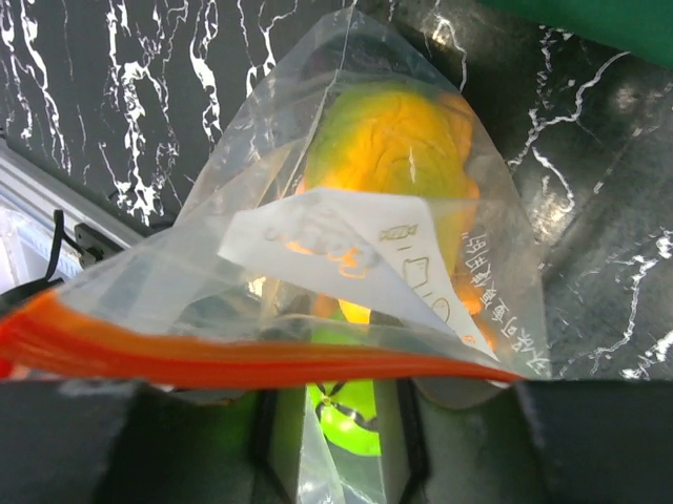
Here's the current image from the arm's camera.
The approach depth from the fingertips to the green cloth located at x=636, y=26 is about 10 cm.
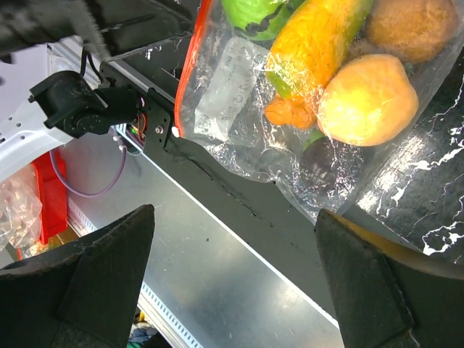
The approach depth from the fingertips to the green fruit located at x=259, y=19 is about 20 cm.
